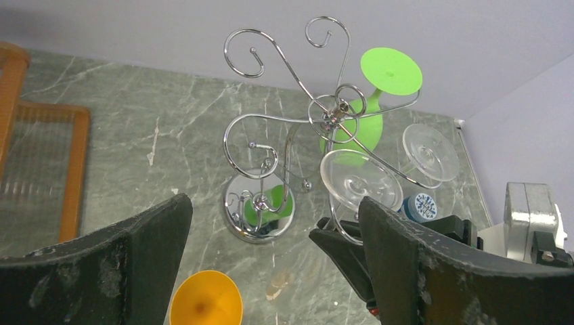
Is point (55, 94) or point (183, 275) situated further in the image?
point (55, 94)

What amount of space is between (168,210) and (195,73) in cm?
59.2

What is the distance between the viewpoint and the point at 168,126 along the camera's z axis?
576 mm

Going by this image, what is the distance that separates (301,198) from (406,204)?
0.233 m

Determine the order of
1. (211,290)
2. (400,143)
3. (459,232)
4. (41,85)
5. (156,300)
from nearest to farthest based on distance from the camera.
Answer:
(156,300) → (459,232) → (211,290) → (41,85) → (400,143)

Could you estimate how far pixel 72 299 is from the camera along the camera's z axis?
2.61 inches

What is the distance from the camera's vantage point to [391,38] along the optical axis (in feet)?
1.967

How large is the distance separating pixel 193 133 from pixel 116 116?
0.474 feet

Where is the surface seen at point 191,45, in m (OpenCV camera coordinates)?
(-0.190, -0.238, 0.580)

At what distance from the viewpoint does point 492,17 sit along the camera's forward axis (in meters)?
0.565

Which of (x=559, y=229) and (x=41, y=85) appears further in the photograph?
(x=41, y=85)

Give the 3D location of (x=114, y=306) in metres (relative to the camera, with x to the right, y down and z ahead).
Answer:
(-0.049, 0.041, 0.082)

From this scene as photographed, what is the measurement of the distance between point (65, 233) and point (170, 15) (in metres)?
0.398

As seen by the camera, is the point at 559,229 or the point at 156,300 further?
the point at 559,229

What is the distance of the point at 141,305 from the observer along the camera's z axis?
0.097 metres

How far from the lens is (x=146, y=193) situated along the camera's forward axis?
51.2cm

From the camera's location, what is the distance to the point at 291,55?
625 mm

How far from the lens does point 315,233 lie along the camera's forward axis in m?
0.266

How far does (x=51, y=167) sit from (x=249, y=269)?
371mm

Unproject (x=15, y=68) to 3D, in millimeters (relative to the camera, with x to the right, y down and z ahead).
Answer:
(-345, -123, 369)

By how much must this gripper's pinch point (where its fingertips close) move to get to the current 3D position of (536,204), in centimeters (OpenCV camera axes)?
(16.9, 0.9, 3.9)

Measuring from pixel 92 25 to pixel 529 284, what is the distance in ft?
2.211

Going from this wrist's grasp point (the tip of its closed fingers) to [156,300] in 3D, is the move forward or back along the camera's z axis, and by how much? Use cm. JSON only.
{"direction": "back", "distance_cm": 4.1}

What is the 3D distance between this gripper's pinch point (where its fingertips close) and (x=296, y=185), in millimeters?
470

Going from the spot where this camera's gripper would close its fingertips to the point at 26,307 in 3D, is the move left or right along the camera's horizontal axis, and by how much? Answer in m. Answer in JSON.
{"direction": "left", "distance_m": 0.045}

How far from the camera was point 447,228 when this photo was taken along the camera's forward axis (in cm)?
22.7

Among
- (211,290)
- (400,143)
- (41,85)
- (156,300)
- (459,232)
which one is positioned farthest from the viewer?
(400,143)
